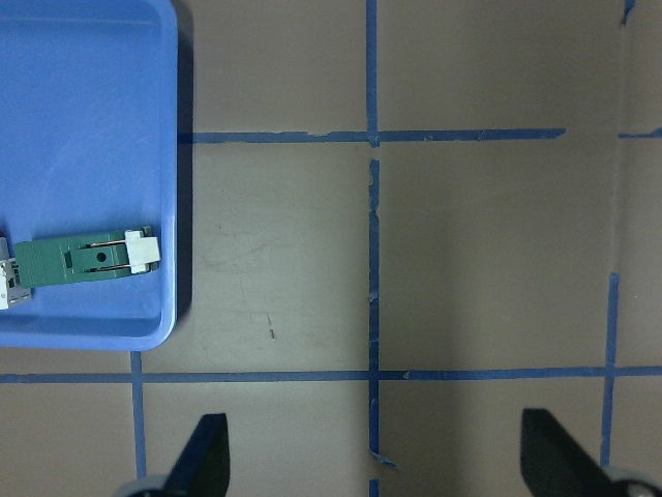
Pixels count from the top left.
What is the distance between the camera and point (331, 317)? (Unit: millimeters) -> 480 mm
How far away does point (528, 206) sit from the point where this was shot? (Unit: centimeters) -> 46.9 cm
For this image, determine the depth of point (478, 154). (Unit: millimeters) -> 464 mm
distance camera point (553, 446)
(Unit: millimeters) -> 123 mm
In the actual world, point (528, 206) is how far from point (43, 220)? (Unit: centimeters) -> 47.4 cm
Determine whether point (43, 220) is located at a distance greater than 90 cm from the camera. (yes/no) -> no
